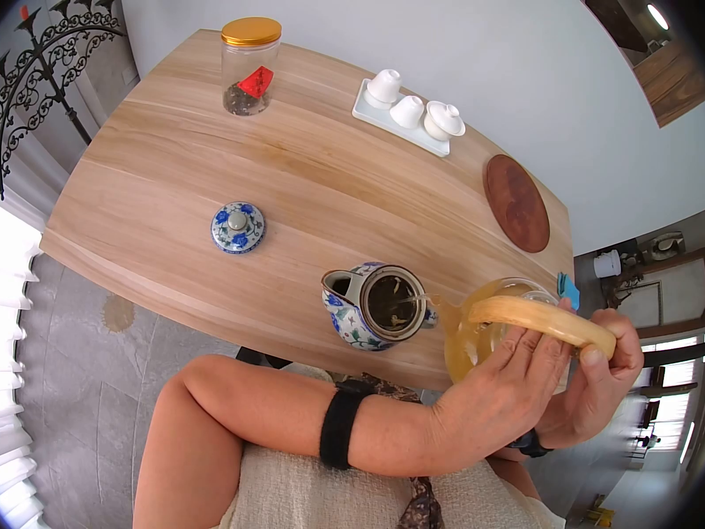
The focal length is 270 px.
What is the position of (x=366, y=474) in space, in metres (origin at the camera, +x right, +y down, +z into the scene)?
(0.014, 0.164, 0.166)

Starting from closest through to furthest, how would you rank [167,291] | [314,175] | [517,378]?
[517,378] → [167,291] → [314,175]

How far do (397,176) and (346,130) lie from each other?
12.0cm

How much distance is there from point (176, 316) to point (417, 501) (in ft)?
1.066

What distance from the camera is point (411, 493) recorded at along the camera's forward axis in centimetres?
15.6

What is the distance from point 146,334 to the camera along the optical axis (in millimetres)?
803

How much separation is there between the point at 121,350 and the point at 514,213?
1367 millimetres

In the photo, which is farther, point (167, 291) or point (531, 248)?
point (531, 248)

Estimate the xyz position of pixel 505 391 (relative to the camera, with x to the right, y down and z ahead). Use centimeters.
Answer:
(10.3, 8.3, 14.4)

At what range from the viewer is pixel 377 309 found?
31.4 centimetres

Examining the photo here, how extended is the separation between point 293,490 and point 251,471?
4.1 cm

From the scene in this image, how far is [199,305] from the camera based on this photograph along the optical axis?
0.298 metres

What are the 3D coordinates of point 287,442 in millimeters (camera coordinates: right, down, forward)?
(-45, 130, 162)

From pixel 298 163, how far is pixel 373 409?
0.350 m

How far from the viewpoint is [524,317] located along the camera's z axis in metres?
0.143

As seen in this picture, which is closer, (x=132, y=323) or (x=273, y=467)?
(x=273, y=467)

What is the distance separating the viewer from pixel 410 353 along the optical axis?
38.2 cm

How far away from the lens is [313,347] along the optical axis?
1.111 ft

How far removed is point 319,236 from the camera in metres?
0.373

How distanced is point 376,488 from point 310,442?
6.6cm

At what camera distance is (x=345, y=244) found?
1.254ft

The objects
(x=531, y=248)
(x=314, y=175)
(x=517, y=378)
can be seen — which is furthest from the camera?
(x=531, y=248)

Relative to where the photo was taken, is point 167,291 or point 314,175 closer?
point 167,291
